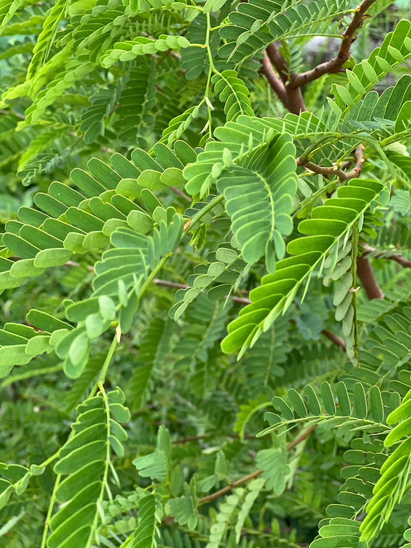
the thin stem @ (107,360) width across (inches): 0.1
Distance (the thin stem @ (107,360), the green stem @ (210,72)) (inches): 6.3
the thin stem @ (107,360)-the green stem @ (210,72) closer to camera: thin stem
